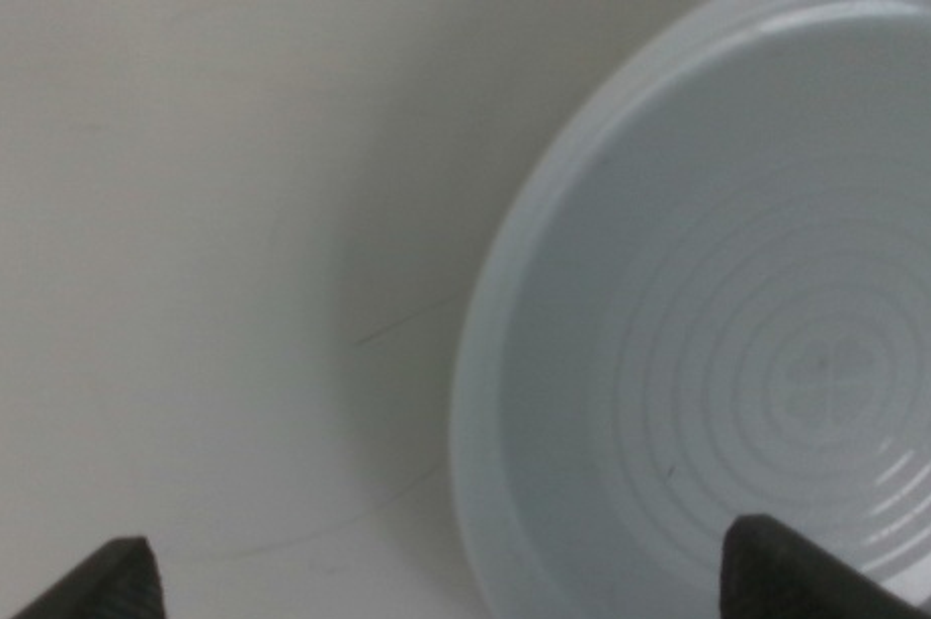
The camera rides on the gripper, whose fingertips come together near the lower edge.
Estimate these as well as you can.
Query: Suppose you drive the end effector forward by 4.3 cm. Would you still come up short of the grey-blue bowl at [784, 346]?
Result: yes
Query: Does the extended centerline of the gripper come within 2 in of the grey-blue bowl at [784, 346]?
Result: no
